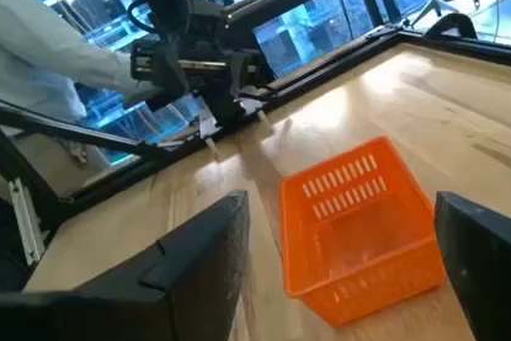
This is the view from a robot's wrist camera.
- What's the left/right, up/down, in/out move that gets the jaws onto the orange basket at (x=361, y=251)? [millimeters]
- Move 37 millimeters to the right, 157 millimeters down and 193 millimeters forward.
